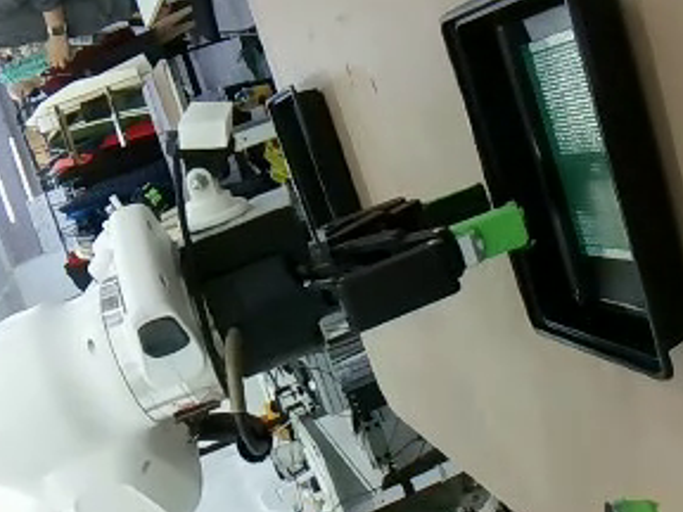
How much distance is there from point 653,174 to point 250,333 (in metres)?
0.217

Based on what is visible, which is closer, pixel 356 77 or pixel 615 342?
pixel 615 342

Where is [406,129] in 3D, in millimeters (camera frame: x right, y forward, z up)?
(50, 669, 100)

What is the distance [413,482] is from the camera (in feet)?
9.151

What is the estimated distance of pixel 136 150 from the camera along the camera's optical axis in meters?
4.033

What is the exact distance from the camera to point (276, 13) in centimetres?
92.0

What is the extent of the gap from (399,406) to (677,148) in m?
0.735

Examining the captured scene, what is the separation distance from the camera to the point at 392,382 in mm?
1029

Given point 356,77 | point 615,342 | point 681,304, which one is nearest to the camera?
point 681,304

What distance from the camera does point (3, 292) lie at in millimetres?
6532

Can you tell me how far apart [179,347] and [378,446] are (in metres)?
2.787

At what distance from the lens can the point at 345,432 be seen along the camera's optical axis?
3044mm

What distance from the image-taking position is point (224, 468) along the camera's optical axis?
2.787m

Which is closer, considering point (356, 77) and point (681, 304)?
point (681, 304)

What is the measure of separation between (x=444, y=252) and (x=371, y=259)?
3.8 centimetres

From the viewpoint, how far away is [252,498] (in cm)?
271.2

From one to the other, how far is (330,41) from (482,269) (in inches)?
11.25

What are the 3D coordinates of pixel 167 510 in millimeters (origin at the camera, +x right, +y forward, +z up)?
(-101, 470, -144)

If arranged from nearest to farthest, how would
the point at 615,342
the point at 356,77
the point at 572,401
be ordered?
the point at 615,342 → the point at 572,401 → the point at 356,77

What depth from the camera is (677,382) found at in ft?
1.357

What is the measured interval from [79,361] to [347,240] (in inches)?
6.00

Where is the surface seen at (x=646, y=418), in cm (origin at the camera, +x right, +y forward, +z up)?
(17.2, 45.8, -9.1)

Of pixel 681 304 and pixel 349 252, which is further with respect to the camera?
pixel 349 252
